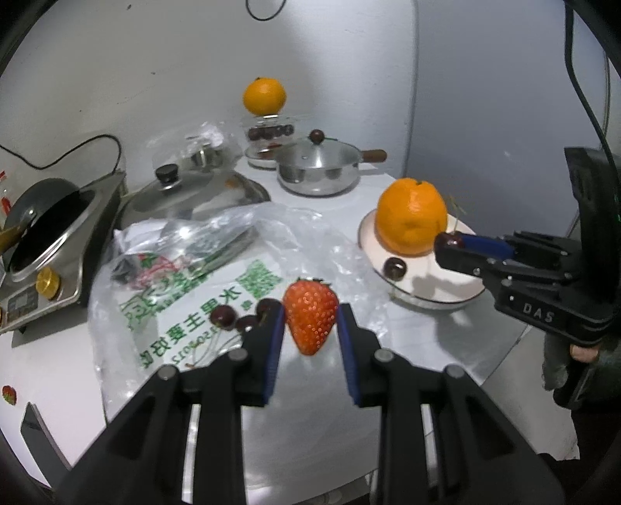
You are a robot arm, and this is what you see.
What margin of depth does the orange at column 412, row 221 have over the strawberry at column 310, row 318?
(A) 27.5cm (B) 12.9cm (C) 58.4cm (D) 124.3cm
B
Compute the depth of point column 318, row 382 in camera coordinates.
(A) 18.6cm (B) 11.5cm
A
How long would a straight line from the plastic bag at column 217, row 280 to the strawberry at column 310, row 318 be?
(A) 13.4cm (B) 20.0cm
B
